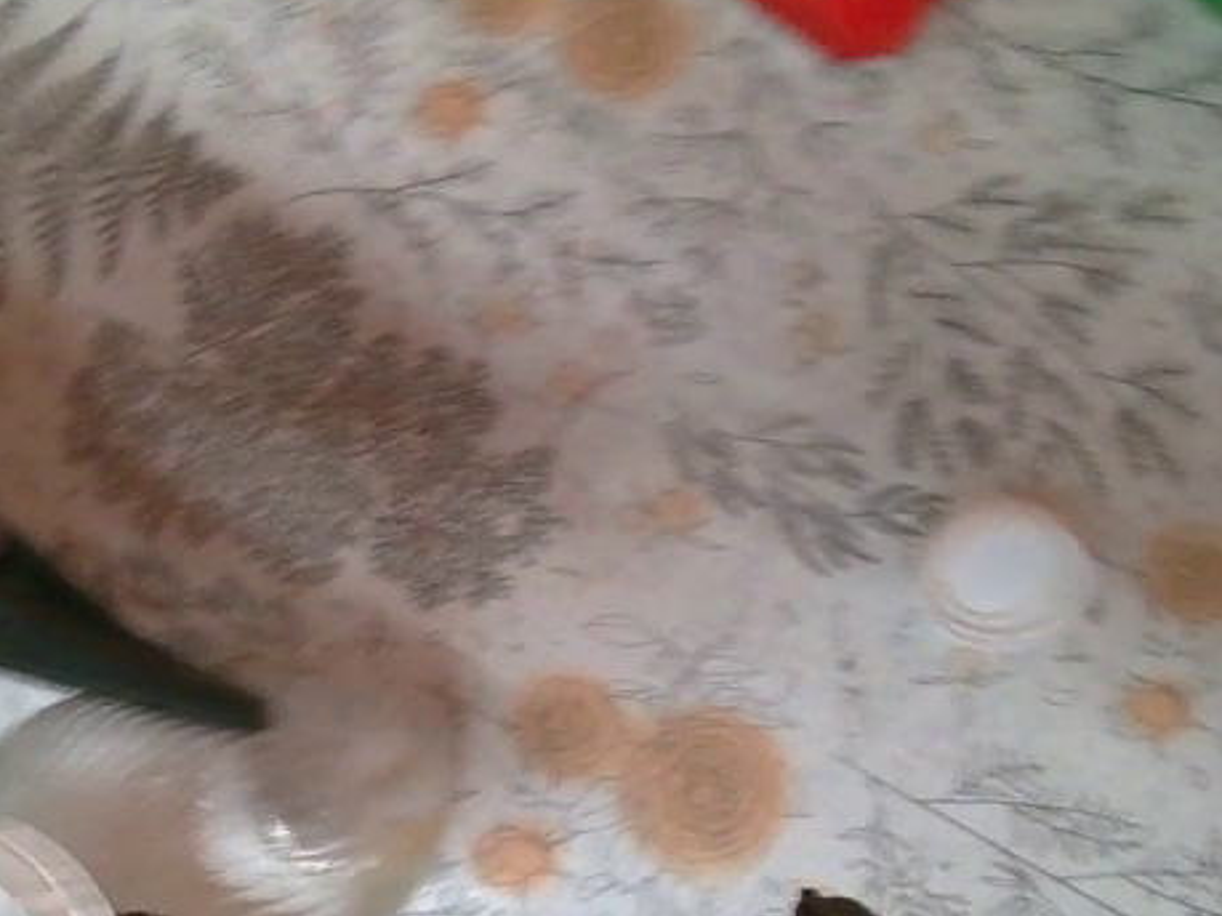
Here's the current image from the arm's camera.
Printing this photo line by line beginning at the top, would the red bottle at x=847, y=6 start printing later than the white cap at x=1007, y=573?
no
Using clock directions with 12 straight ahead, is the white cap at x=1007, y=573 nearer 9 o'clock or 3 o'clock for someone behind the camera facing the same way?
3 o'clock
